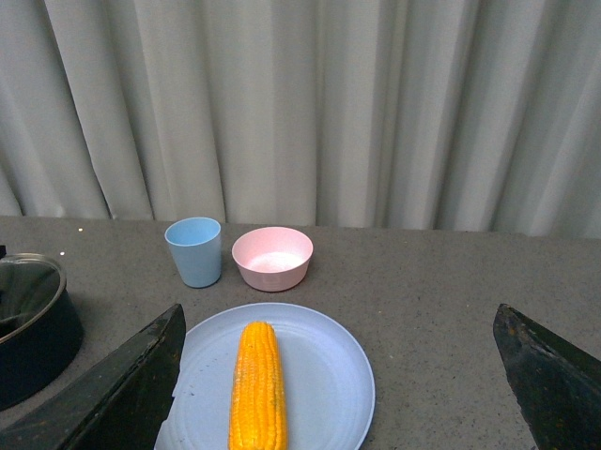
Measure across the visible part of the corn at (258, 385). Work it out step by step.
Actual size ≈ 4.7 cm
Endpoints: (234, 385), (283, 385)
Apparent size = 283 - 234 = 49 px
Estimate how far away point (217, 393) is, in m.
0.389
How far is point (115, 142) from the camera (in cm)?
63.0
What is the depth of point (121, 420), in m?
0.071
